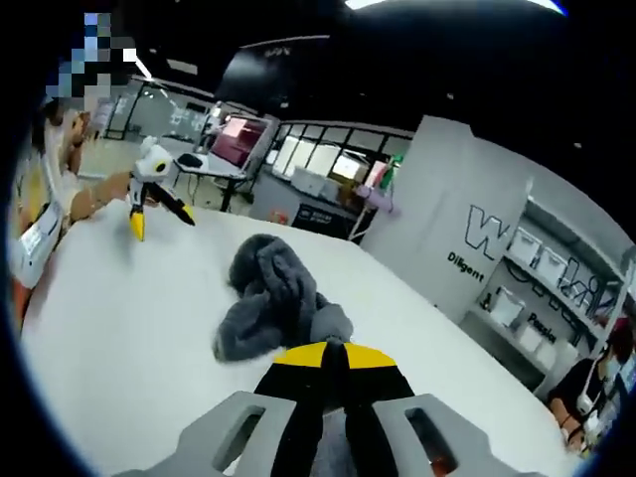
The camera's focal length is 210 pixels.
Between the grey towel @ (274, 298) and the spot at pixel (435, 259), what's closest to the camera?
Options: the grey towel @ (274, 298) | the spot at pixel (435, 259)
the grey towel @ (274, 298)
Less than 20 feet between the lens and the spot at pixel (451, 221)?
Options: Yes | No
Yes
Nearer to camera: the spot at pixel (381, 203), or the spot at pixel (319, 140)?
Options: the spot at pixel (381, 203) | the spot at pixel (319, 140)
the spot at pixel (381, 203)
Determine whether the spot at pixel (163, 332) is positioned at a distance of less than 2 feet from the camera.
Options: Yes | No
Yes
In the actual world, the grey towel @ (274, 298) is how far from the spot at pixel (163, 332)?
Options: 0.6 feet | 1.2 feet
0.6 feet
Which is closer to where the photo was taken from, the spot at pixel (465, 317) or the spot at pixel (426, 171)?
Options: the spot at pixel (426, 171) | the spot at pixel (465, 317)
the spot at pixel (465, 317)
